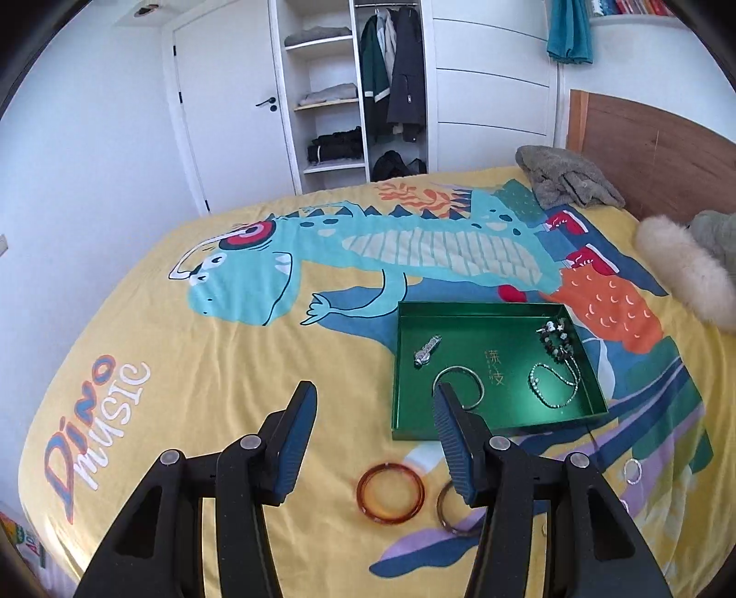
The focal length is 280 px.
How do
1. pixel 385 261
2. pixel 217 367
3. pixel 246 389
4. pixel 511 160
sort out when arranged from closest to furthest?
pixel 246 389 < pixel 217 367 < pixel 385 261 < pixel 511 160

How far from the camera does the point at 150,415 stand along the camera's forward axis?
0.342m

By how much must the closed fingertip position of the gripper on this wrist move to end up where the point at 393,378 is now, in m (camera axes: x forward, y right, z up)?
(0.218, 0.024, -0.047)

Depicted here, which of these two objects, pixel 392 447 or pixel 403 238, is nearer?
pixel 392 447

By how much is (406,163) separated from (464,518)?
175.8 centimetres

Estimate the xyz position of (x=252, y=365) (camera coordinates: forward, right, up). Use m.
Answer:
(0.411, -0.191, -0.082)

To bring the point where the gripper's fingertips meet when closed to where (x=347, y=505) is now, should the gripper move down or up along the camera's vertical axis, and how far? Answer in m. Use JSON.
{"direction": "down", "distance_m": 0.180}

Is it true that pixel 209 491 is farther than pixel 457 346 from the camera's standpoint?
No

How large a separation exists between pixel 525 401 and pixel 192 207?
257.5 centimetres

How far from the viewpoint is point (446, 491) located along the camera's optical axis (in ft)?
0.866

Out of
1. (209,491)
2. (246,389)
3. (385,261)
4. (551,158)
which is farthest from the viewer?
(551,158)

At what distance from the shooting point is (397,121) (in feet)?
3.846

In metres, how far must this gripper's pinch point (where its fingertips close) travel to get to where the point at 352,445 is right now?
0.227

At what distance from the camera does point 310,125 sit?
4.721 feet

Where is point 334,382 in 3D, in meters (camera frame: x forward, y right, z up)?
(0.386, -0.056, -0.096)

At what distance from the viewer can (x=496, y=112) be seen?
1.066 metres

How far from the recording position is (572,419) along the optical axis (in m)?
0.273

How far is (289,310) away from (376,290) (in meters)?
0.166

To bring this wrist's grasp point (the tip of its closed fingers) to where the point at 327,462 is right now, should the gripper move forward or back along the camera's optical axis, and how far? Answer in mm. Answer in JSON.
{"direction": "forward", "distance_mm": 172}

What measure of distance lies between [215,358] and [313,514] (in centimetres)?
30.3

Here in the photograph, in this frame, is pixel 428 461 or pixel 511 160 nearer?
pixel 428 461

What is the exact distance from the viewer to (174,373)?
407mm

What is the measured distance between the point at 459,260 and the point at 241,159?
197.8 centimetres

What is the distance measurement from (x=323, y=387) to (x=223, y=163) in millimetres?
2170

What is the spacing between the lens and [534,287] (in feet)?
1.573

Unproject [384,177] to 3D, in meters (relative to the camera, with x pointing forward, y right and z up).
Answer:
(1.537, 0.059, 0.803)

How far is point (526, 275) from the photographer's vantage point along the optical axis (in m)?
0.503
